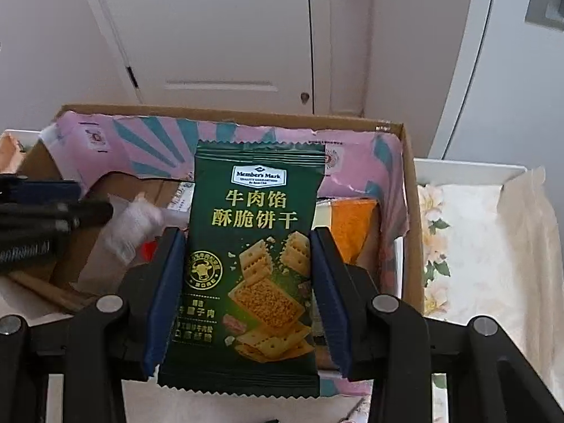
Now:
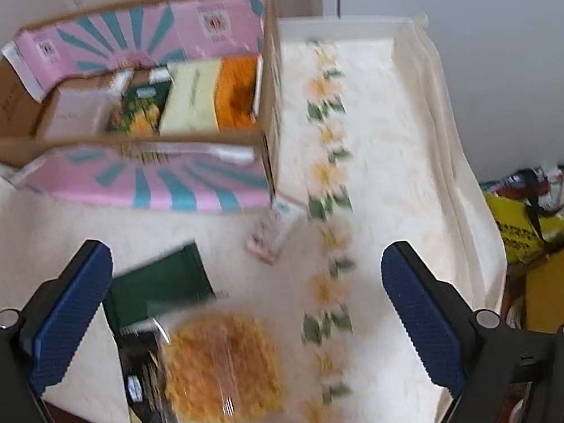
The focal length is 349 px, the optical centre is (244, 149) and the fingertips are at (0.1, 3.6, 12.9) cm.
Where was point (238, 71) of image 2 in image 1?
[353, 218]
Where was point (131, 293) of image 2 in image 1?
out of view
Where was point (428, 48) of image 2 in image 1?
[544, 210]
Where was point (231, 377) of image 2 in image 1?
out of view
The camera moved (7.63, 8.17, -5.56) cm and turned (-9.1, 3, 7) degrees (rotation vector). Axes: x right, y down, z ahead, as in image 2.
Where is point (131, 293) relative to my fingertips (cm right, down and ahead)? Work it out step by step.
In image 1: out of view, so can't triangulate
Estimated depth ≈ 26.0 cm
Right of the camera ≈ -9.3 cm
Down from the camera ≈ 11.8 cm
From the fingertips = (right, down, depth) - fingertips = (-9.3, 11.8, 26.0) - (0.1, 3.6, 12.9) = (-9.4, 8.2, 13.1) cm
Between the fingers? no
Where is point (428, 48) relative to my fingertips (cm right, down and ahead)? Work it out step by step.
In image 1: (544, 210)
Lens distortion: too large to triangulate
Estimated depth ≈ 28.0 cm
Right of the camera ≈ 17.0 cm
Down from the camera ≈ -9.3 cm
From the fingertips = (right, down, depth) - fingertips = (17.0, -9.3, 28.0) - (0.1, 3.6, 12.9) = (16.9, -12.9, 15.1) cm
Between the fingers? no
